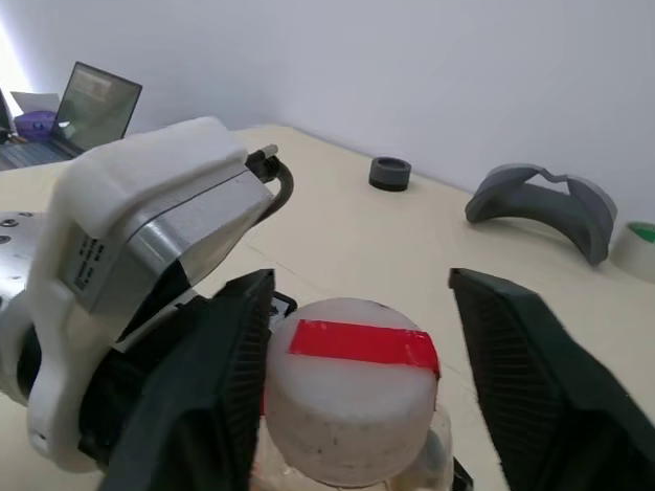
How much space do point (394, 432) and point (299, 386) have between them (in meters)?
0.022

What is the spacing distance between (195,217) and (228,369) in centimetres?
4.0

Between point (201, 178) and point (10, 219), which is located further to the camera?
point (10, 219)

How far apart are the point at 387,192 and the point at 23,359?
0.580m

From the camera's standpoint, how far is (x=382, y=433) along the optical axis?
0.275ft

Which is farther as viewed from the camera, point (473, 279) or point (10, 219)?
point (10, 219)

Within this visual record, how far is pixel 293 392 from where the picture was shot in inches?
3.36

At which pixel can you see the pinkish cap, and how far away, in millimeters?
(352,397), 84 millimeters

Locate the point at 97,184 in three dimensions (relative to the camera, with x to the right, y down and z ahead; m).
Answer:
(-0.047, -0.012, 0.082)

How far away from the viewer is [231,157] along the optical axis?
10.3 centimetres

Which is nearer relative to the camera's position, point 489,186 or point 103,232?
point 103,232

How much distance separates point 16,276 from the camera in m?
0.139

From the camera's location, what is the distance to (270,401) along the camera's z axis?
3.52 inches

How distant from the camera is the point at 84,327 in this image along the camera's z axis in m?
0.102

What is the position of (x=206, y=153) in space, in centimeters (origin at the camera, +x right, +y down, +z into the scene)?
(-2.9, -2.2, 9.8)

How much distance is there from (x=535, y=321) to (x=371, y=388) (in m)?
0.035

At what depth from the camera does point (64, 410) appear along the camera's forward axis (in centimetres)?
11.8

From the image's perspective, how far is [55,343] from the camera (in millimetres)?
106
